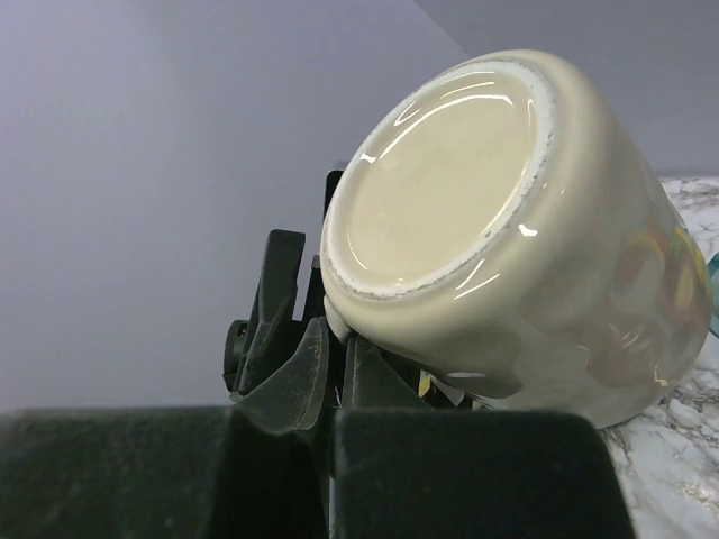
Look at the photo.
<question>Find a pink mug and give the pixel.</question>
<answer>I don't see a pink mug.</answer>
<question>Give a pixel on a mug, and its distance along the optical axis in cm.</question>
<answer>[506, 225], 9 cm</answer>
